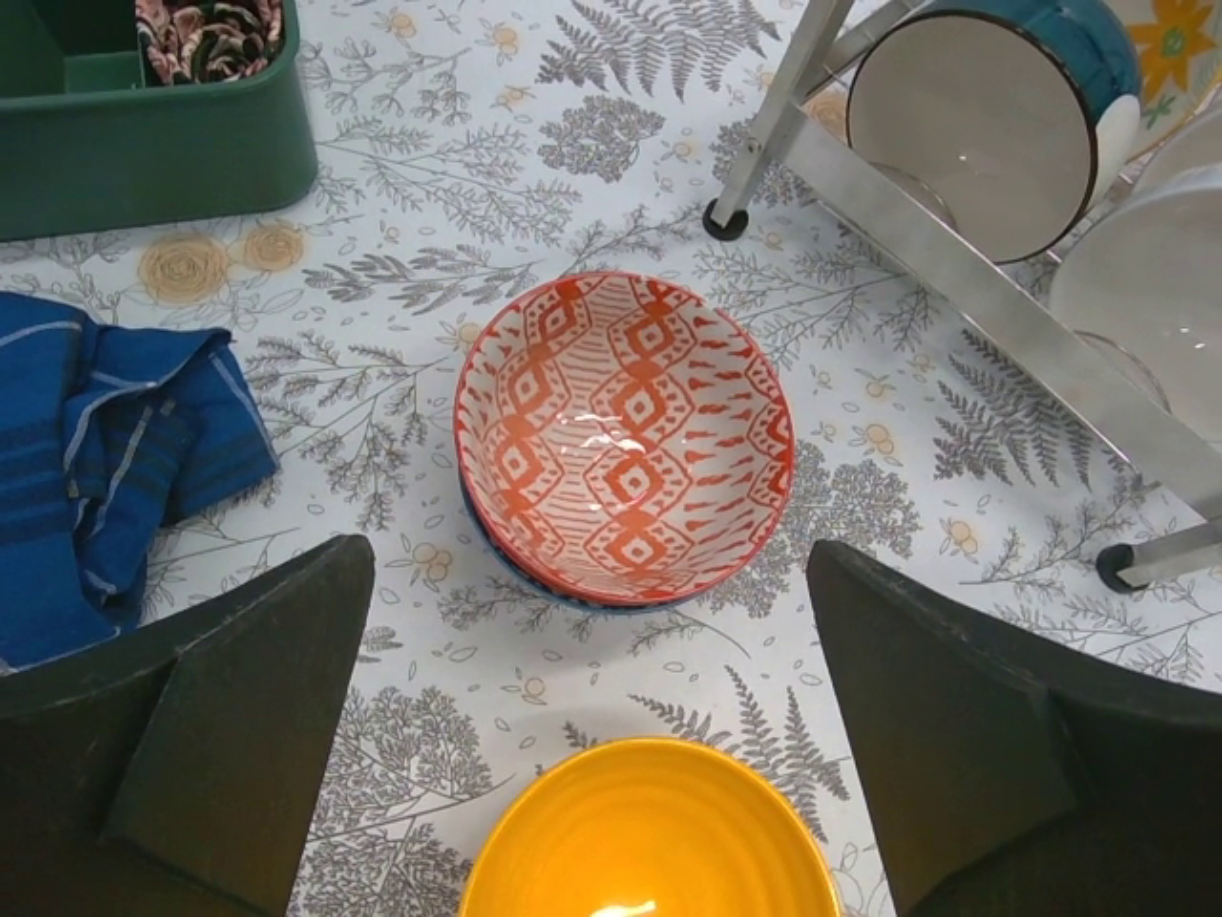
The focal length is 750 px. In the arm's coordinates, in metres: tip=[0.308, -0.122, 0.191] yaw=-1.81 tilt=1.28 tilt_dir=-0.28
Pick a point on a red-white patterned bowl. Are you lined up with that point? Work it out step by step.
Red-white patterned bowl: at (625, 430)
Spot straight below the gripper: (527, 669)
Gap right in the picture ≈ 0.032 m
Gap up in the picture ≈ 0.088 m
Picture right, in the arm's axes = (cos(yaw), sin(yaw)) = (cos(-1.81), sin(-1.81)) = (-0.237, -0.972)
Picture up, in the arm's axes = (-sin(yaw), cos(yaw)) = (0.972, -0.237)
Move = gap right * picture right + gap up * picture up = 0.032 * (-0.237, -0.972) + 0.088 * (0.972, -0.237) = (0.078, -0.052) m
Target = tip + move = (0.308, -0.122) + (0.078, -0.052) = (0.386, -0.174) m
Distance to move = sqrt(0.078^2 + (-0.052)^2) = 0.094 m
Lined up (within 0.02 m)? 0.094 >= 0.02, so no
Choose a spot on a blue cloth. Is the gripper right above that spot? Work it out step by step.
Blue cloth: at (128, 428)
Spot straight below the gripper: (527, 669)
Gap right in the picture ≈ -0.155 m
Gap up in the picture ≈ 0.078 m
Picture right, in the arm's axes = (cos(yaw), sin(yaw)) = (cos(-1.81), sin(-1.81)) = (-0.237, -0.972)
Picture up, in the arm's axes = (-sin(yaw), cos(yaw)) = (0.972, -0.237)
Move = gap right * picture right + gap up * picture up = -0.155 * (-0.237, -0.972) + 0.078 * (0.972, -0.237) = (0.113, 0.132) m
Target = tip + move = (0.308, -0.122) + (0.113, 0.132) = (0.421, 0.010) m
Distance to move = sqrt(0.113^2 + 0.132^2) = 0.174 m
Lined up (within 0.02 m)? 0.174 >= 0.02, so no
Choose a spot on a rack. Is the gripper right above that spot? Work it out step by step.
Rack: at (1152, 440)
Spot straight below the gripper: (527, 669)
Gap right in the picture ≈ 0.250 m
Gap up in the picture ≈ 0.090 m
Picture right, in the arm's axes = (cos(yaw), sin(yaw)) = (cos(-1.81), sin(-1.81)) = (-0.237, -0.972)
Picture up, in the arm's axes = (-sin(yaw), cos(yaw)) = (0.972, -0.237)
Move = gap right * picture right + gap up * picture up = 0.250 * (-0.237, -0.972) + 0.090 * (0.972, -0.237) = (0.028, -0.264) m
Target = tip + move = (0.308, -0.122) + (0.028, -0.264) = (0.336, -0.386) m
Distance to move = sqrt(0.028^2 + (-0.264)^2) = 0.265 m
Lined up (within 0.02 m)? 0.265 >= 0.02, so no
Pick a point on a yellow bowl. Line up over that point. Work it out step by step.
Yellow bowl: at (638, 826)
Spot straight below the gripper: (527, 669)
Gap right in the picture ≈ 0.042 m
Gap up in the picture ≈ -0.058 m
Picture right, in the arm's axes = (cos(yaw), sin(yaw)) = (cos(-1.81), sin(-1.81)) = (-0.237, -0.972)
Picture up, in the arm's axes = (-sin(yaw), cos(yaw)) = (0.972, -0.237)
Move = gap right * picture right + gap up * picture up = 0.042 * (-0.237, -0.972) + (-0.058) * (0.972, -0.237) = (-0.066, -0.027) m
Target = tip + move = (0.308, -0.122) + (-0.066, -0.027) = (0.242, -0.149) m
Distance to move = sqrt((-0.066)^2 + (-0.027)^2) = 0.071 m
Lined up already (within 0.02 m)? 0.071 >= 0.02, so no
